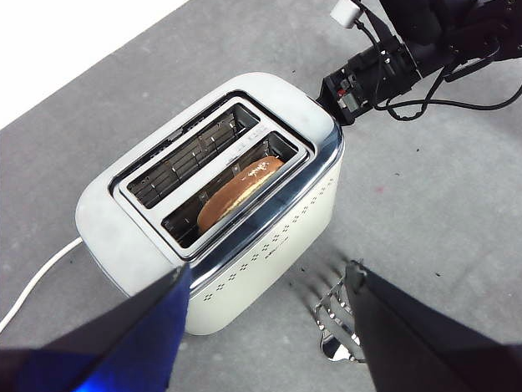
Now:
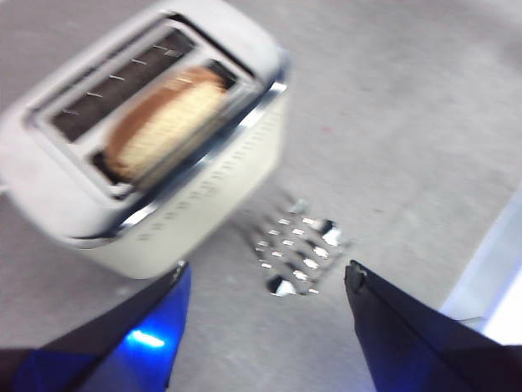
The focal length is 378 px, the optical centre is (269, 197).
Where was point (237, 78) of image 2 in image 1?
[297, 148]
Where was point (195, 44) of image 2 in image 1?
[258, 118]
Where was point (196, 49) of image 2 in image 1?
[259, 123]
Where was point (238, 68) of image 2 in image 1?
[295, 139]
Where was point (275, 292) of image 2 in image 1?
[331, 358]
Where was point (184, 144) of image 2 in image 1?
[248, 209]
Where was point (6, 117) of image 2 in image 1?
[94, 185]
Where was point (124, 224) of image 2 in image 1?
[195, 285]
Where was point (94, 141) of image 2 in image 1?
[172, 207]
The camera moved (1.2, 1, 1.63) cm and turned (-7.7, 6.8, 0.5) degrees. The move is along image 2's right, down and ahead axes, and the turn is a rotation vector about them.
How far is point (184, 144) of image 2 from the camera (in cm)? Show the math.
Same point in image 1: (248, 209)
Lens distortion: small
Corrected for the turn = (248, 209) rotated by (7.7, -6.8, -0.5) degrees = (202, 158)
Parallax in x = 202 - 184 = 18 px
Pixels from centre = 202 - 269 = -67 px
Depth = (focal length × move right - pixels from centre × move ahead) / parallax = (378 × 1.2 - (-67) × 1.63) / 18 = (453.6 - (-109.21)) / 18 = 562.81 / 18 = 31.3 cm
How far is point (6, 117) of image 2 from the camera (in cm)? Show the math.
Same point in image 1: (94, 185)
Lens distortion: small
Corrected for the turn = (94, 185) rotated by (7.7, -6.8, -0.5) degrees = (33, 133)
Parallax in x = 33 - 6 = 27 px
Pixels from centre = 33 - 269 = -236 px
Depth = (focal length × move right - pixels from centre × move ahead) / parallax = (378 × 1.2 - (-236) × 1.63) / 27 = (453.6 - (-384.68)) / 27 = 838.28 / 27 = 31.0 cm
